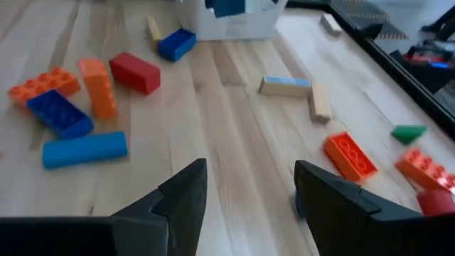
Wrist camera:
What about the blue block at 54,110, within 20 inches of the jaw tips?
Yes
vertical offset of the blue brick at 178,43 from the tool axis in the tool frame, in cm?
5.5 up
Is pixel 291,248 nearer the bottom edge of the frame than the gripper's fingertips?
Yes
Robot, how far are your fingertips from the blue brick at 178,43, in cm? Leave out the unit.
31.3
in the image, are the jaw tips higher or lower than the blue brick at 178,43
Lower
